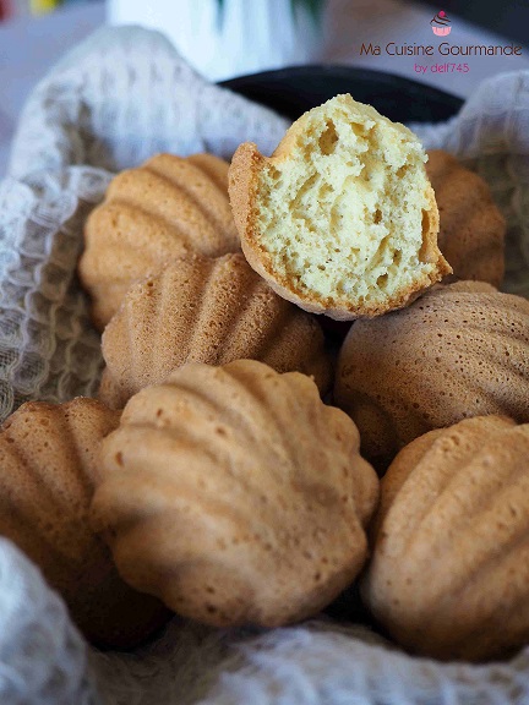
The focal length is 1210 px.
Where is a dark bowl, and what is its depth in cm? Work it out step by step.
Pixel: (345, 81)
Endpoints: (221, 83), (461, 100)
Apparent size = sqrt((461 - 221)^2 + (100 - 83)^2) = 241 px
Physical size: about 8.0 cm
Depth = focal length * physical size / apparent size = 1210 * 8.0 / 241 = 40.2 cm
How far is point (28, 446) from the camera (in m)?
0.299
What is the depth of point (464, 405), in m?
0.311
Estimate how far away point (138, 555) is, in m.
0.274
